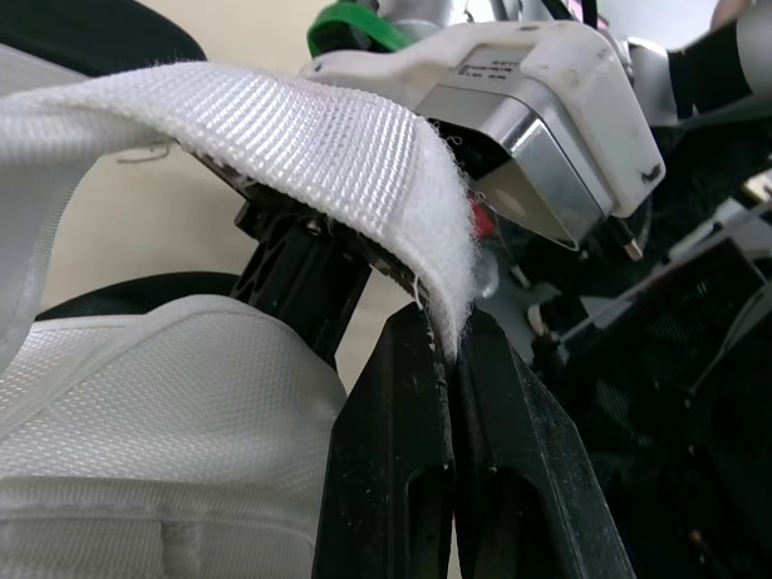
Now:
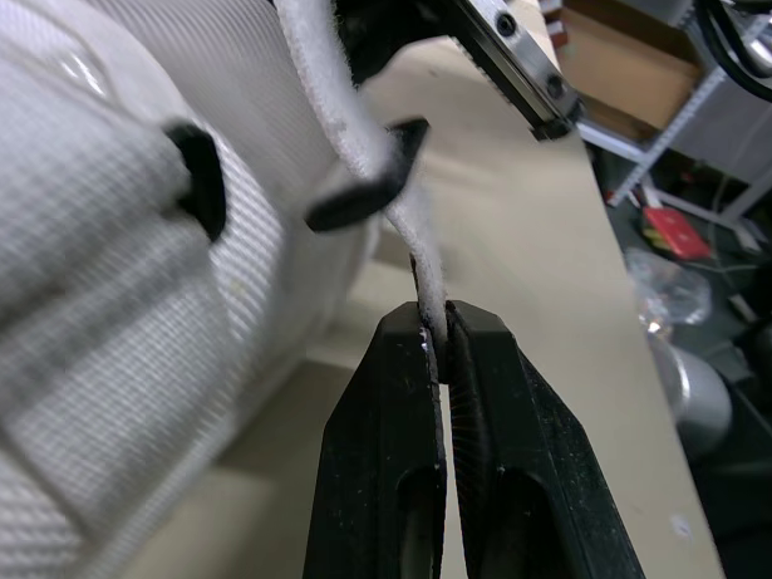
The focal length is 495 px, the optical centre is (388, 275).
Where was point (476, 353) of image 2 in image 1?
on the gripper
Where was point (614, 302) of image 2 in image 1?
hidden
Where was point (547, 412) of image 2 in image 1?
on the gripper
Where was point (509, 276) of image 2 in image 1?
hidden
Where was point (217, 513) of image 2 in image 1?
out of view
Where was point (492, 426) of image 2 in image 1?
on the gripper
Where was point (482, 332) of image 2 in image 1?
on the gripper
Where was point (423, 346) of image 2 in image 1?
on the gripper
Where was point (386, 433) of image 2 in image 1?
on the gripper
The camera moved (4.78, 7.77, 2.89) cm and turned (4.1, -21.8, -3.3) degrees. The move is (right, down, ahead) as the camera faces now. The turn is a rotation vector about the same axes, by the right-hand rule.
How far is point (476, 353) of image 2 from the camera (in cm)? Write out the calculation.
Same point in image 1: it moves with the camera, so can't triangulate
Depth by eye ~ 7.2 cm
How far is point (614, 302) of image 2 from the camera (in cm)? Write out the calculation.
Same point in image 1: hidden, so can't triangulate
Depth by eye ~ 20.0 cm
